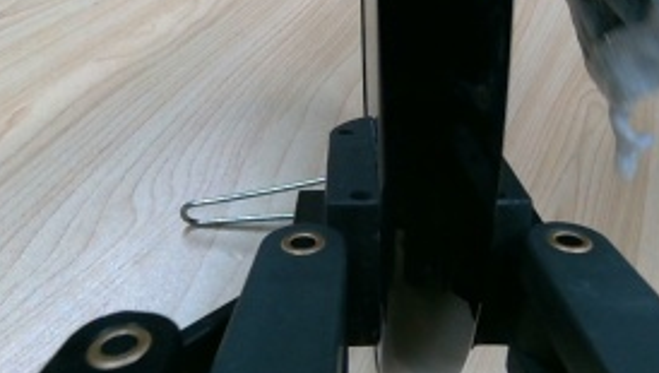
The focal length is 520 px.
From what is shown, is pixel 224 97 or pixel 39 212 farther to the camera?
pixel 224 97

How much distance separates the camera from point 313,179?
0.233m

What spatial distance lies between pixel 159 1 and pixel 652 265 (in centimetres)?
29.3

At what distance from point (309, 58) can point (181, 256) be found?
138 millimetres

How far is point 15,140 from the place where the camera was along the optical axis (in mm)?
228

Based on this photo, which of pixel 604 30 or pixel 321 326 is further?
pixel 604 30

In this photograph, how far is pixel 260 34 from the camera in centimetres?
29.7

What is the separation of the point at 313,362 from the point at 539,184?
0.219 meters

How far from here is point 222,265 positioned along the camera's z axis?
20.2 cm

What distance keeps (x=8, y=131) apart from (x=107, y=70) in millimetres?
54

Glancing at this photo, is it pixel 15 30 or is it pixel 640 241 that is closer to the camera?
pixel 640 241

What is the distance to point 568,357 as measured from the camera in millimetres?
62

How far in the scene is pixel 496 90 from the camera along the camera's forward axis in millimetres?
66

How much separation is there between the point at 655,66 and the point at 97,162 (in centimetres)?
20.7

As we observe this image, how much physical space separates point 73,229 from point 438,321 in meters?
0.167

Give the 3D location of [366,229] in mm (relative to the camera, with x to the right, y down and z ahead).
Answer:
(6, 7, 85)

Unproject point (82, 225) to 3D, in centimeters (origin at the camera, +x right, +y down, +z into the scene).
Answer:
(-9.4, 1.5, 20.6)

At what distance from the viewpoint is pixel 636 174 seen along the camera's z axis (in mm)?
261

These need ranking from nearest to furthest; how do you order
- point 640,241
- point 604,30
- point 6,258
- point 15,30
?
point 604,30 < point 6,258 < point 640,241 < point 15,30

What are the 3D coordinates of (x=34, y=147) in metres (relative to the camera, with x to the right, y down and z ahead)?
(-0.123, -0.016, 0.227)

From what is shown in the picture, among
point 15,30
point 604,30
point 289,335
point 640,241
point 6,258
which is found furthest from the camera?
point 15,30

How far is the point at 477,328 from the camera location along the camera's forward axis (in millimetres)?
86

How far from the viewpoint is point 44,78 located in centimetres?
25.5
